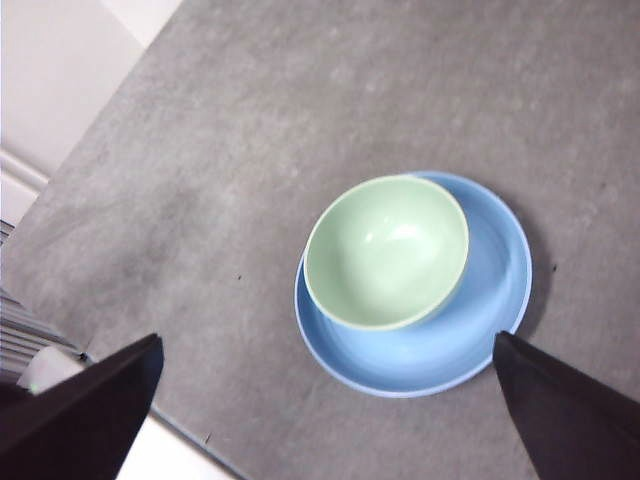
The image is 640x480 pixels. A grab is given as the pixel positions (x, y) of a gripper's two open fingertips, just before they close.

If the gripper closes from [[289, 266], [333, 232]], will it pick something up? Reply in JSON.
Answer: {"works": false, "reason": "finger_hits_object"}

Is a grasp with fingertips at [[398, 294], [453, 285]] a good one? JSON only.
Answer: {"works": false, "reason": "too_narrow"}

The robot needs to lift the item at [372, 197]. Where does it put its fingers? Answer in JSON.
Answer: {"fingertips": [[422, 240], [463, 185]]}

